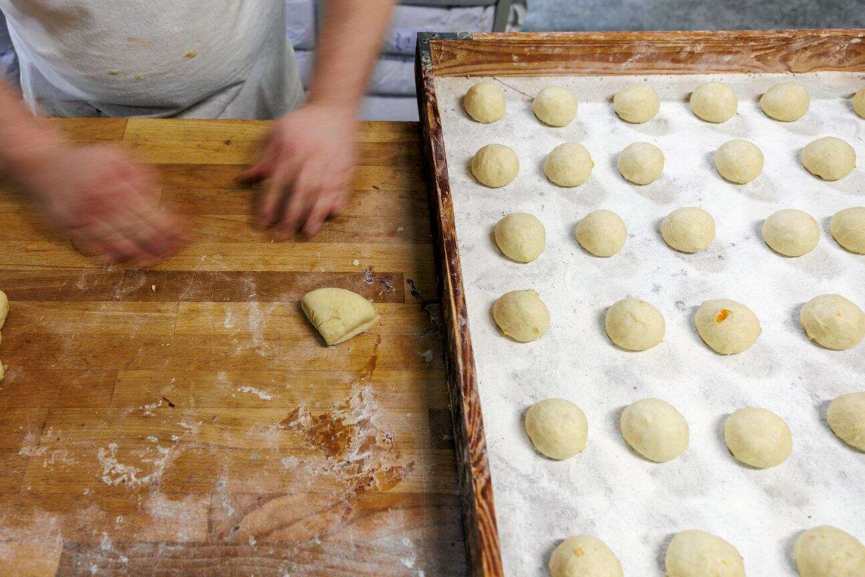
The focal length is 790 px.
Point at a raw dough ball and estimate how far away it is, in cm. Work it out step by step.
Position in the image: (702, 557)
Edge pixels: (666, 551), (743, 561)
Size in pixels = √((743 - 666)² + (561 - 551)²) = 78 px
Physical size ≈ 6.3 cm
Depth = focal length × physical size / size in pixels = 790 × 6.3 / 78 = 63.8 cm
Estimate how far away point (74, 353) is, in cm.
75.8
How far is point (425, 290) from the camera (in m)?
0.802
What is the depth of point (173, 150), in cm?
90.0
